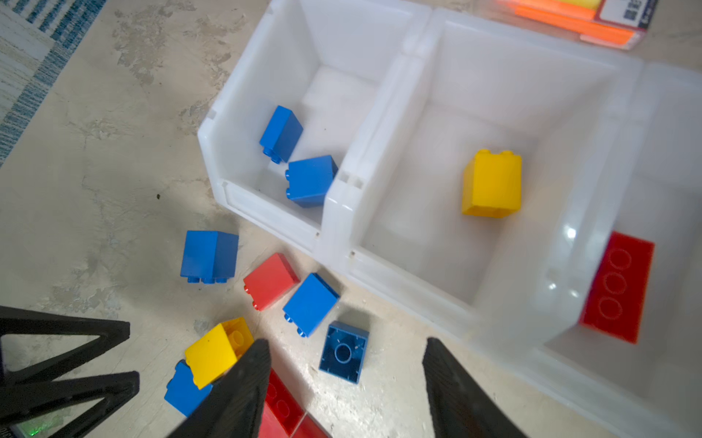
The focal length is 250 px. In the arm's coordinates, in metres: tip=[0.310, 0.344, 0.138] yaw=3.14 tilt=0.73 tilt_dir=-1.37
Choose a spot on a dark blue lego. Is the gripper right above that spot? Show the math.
Dark blue lego: at (210, 250)
Spot straight below the gripper: (371, 315)
Error right in the image ≈ -0.137 m
Error up in the image ≈ 0.053 m
Image right, in the arm's axes = (cos(yaw), sin(yaw)) = (cos(3.14), sin(3.14)) = (-1.000, 0.002)
Image up, in the arm's axes = (-sin(yaw), cos(yaw)) = (-0.002, -1.000)
Move = error right * image right + error up * image up = -0.137 * (-1.000, 0.002) + 0.053 * (-0.002, -1.000) = (0.137, -0.053) m
Target = tip + move = (0.310, 0.344) + (0.137, -0.053) = (0.447, 0.291) m
Distance to move = sqrt(0.137^2 + (-0.053)^2) = 0.147 m
Lined up (within 0.02 m)? 0.147 >= 0.02, so no
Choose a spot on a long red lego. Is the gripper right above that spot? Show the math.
Long red lego: at (612, 311)
Spot straight below the gripper: (371, 315)
Error right in the image ≈ 0.160 m
Error up in the image ≈ 0.007 m
Image right, in the arm's axes = (cos(yaw), sin(yaw)) = (cos(3.14), sin(3.14)) = (-1.000, 0.002)
Image up, in the arm's axes = (-sin(yaw), cos(yaw)) = (-0.002, -1.000)
Move = error right * image right + error up * image up = 0.160 * (-1.000, 0.002) + 0.007 * (-0.002, -1.000) = (-0.160, -0.007) m
Target = tip + move = (0.310, 0.344) + (-0.160, -0.007) = (0.150, 0.337) m
Distance to move = sqrt((-0.160)^2 + (-0.007)^2) = 0.160 m
Lined up (within 0.02 m)? 0.160 >= 0.02, so no
